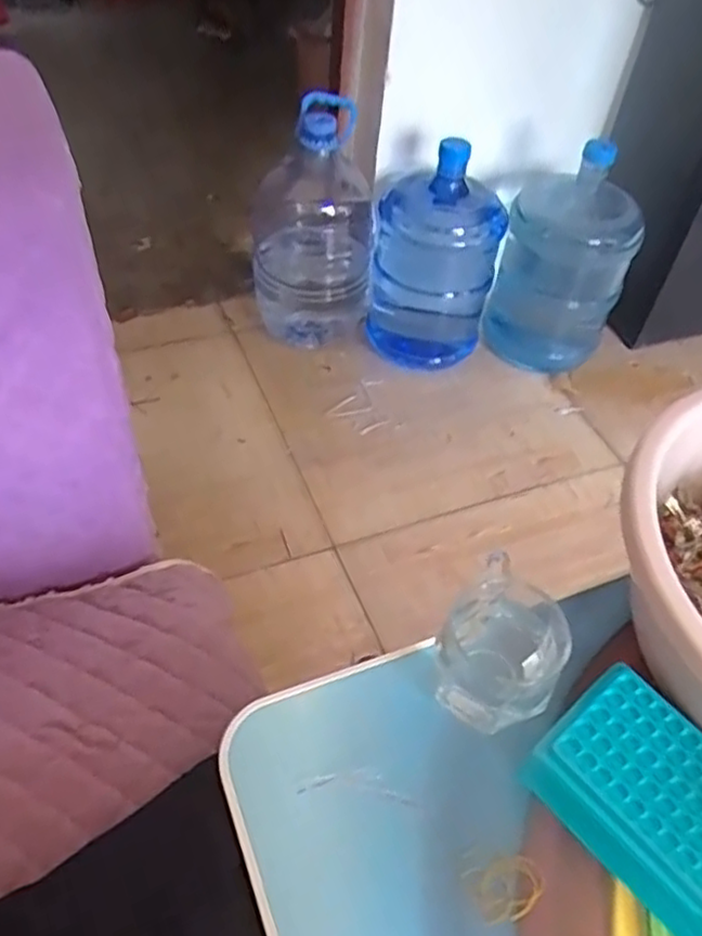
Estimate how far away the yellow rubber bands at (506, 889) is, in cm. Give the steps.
Opposite edges: (474, 902), (537, 871)
Physical size ≈ 4.1 cm
Apparent size = √((537 − 474)² + (902 − 871)²) = 70 px
Focal length ≈ 730 px
Depth = focal length × physical size / apparent size = 730 × 4.1 / 70 = 42.8 cm
